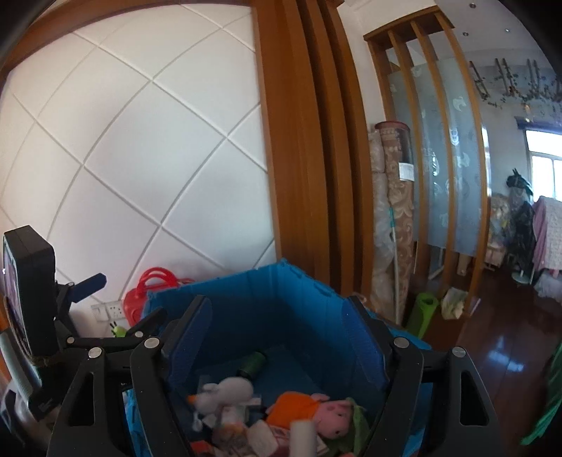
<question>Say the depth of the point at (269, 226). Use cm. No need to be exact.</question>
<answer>91 centimetres</answer>
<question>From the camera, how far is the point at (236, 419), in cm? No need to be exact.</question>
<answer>34 centimetres</answer>
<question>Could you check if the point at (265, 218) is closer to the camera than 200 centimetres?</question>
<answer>Yes</answer>
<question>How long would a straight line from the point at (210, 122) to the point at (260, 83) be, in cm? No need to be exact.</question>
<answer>25 centimetres</answer>
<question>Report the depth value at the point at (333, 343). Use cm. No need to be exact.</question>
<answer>42 centimetres</answer>
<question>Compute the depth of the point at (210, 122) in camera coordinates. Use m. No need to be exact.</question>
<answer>0.72 metres</answer>
